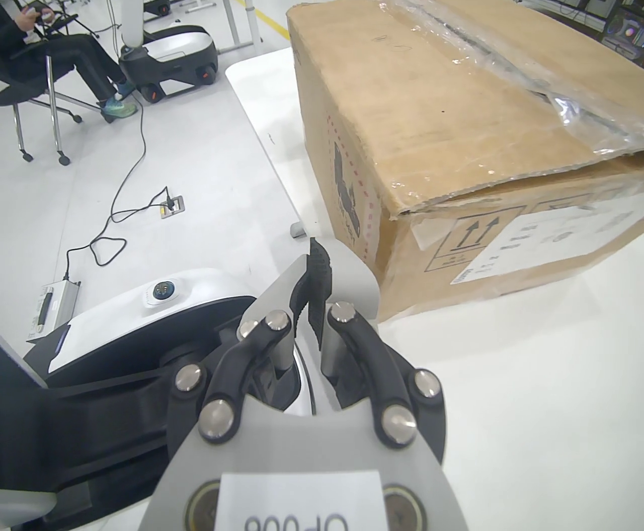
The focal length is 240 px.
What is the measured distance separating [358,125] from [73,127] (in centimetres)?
258.4

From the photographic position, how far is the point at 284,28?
2.305 m

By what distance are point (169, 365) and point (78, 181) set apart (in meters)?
1.491

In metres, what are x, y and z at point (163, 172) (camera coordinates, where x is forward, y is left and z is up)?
(1.334, 0.827, 0.467)

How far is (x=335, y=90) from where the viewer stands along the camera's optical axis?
152 millimetres

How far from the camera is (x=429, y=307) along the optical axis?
22.4cm

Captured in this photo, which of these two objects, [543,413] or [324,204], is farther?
[324,204]

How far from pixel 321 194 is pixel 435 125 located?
205 mm

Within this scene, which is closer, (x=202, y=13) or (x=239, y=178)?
(x=239, y=178)

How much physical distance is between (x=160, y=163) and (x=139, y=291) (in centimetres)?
110.2

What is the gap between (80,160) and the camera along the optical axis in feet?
4.837

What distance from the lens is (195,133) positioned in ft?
4.938

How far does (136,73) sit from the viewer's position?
1.614 m

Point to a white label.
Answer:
[559,226]

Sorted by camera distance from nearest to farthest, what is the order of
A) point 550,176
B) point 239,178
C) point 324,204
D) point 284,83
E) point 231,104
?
1. point 550,176
2. point 324,204
3. point 284,83
4. point 239,178
5. point 231,104

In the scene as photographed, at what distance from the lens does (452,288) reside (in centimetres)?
19.4

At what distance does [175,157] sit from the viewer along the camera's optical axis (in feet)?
4.570

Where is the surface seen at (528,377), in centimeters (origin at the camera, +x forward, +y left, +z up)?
(19.6, -19.0, -10.7)
